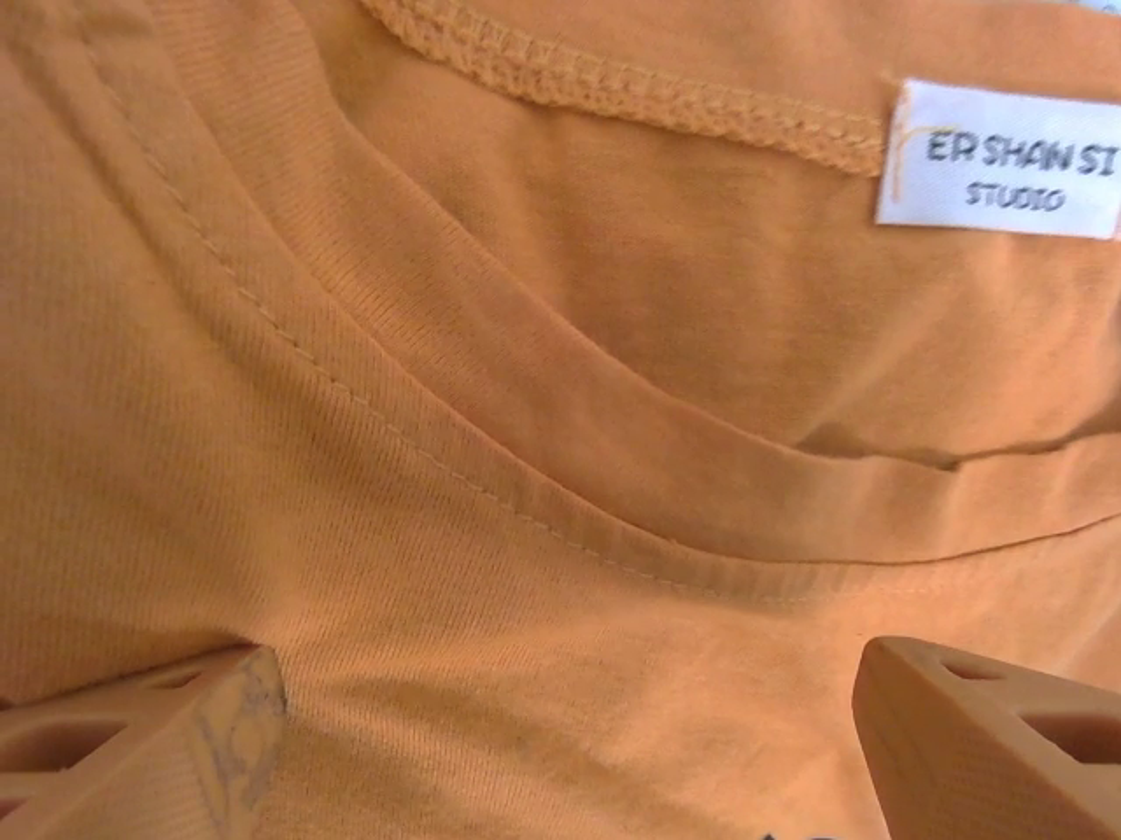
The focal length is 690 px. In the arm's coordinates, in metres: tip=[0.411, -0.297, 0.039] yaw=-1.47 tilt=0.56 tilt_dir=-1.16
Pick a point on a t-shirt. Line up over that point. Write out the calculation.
T-shirt: at (477, 357)
Where the gripper would land: (517, 625)
Offset right in the image ≈ -0.002 m
Offset up in the image ≈ 0.041 m
Image right, in the arm's axes = (cos(yaw), sin(yaw)) = (cos(-1.47), sin(-1.47)) = (0.101, -0.995)
Image up, in the arm's axes = (-sin(yaw), cos(yaw)) = (0.995, 0.101)
Move = offset right * image right + offset up * image up = -0.002 * (0.101, -0.995) + 0.041 * (0.995, 0.101) = (0.041, 0.006) m
New position = tip + move = (0.411, -0.297) + (0.041, 0.006) = (0.452, -0.291) m
Distance to move = sqrt(0.041^2 + 0.006^2) = 0.041 m
Already lined up (within 0.02 m)? 0.041 >= 0.02, so no
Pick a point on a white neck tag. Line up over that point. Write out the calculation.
White neck tag: at (978, 158)
Where the gripper would land: (517, 625)
Offset right in the image ≈ 0.092 m
Offset up in the image ≈ 0.068 m
Image right, in the arm's axes = (cos(yaw), sin(yaw)) = (cos(-1.47), sin(-1.47)) = (0.101, -0.995)
Image up, in the arm's axes = (-sin(yaw), cos(yaw)) = (0.995, 0.101)
Move = offset right * image right + offset up * image up = 0.092 * (0.101, -0.995) + 0.068 * (0.995, 0.101) = (0.077, -0.085) m
New position = tip + move = (0.411, -0.297) + (0.077, -0.085) = (0.488, -0.382) m
Distance to move = sqrt(0.077^2 + (-0.085)^2) = 0.115 m
Already lined up (within 0.02 m)? 0.115 >= 0.02, so no
